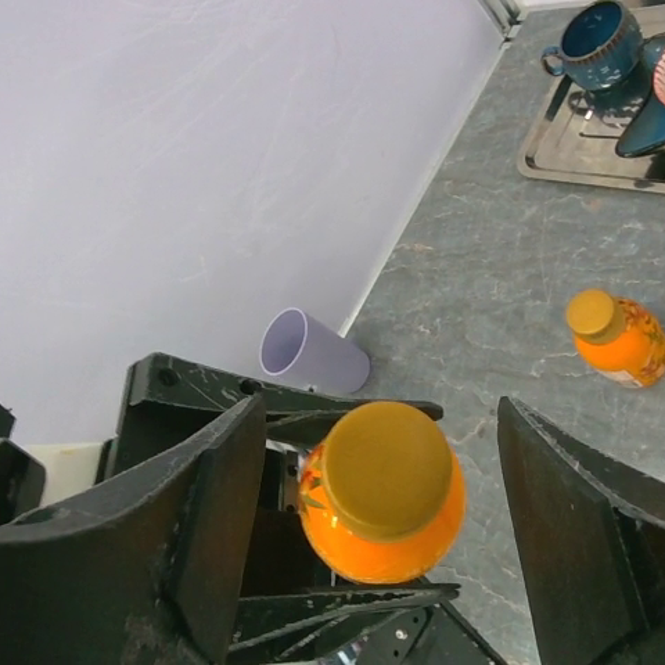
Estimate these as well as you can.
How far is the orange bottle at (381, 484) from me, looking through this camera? 6.5 inches
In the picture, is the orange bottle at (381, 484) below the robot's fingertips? yes
